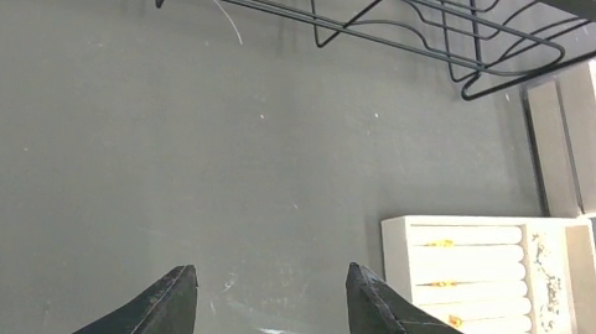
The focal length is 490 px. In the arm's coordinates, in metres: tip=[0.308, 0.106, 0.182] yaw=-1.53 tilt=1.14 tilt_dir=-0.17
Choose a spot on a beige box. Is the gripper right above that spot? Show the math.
Beige box: at (561, 280)
Where the gripper would land: (161, 300)
Error right in the image ~ 0.380 m
Error up in the image ~ 0.027 m
Image right, in the arm's axes = (cos(yaw), sin(yaw)) = (cos(-1.53), sin(-1.53)) = (0.041, -0.999)
Image up, in the arm's axes = (-sin(yaw), cos(yaw)) = (0.999, 0.041)
Move = error right * image right + error up * image up = 0.380 * (0.041, -0.999) + 0.027 * (0.999, 0.041) = (0.043, -0.379) m
Target = tip + move = (0.308, 0.106) + (0.043, -0.379) = (0.351, -0.273) m
Length of the move = sqrt(0.043**2 + (-0.379)**2) = 0.381 m
Lined up (within 0.02 m)? 0.381 >= 0.02, so no
